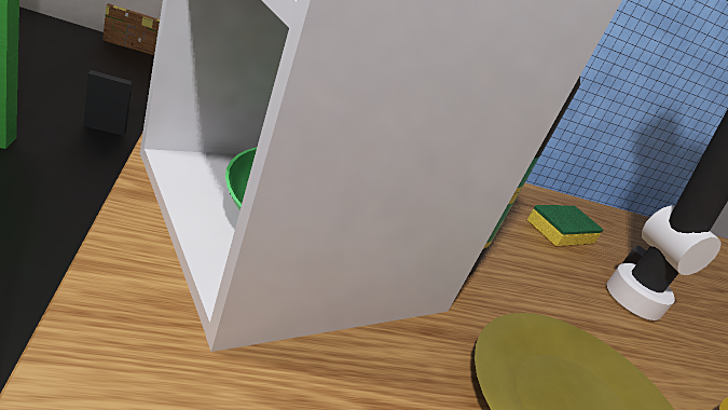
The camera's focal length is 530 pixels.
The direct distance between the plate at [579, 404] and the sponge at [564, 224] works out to 12.5 inches.
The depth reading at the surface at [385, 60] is 12.1 inches.
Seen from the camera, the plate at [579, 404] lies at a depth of 18.3 inches.
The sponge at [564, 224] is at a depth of 28.7 inches.
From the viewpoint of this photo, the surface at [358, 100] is 12.4 inches away.
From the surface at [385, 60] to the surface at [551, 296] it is 16.3 inches.
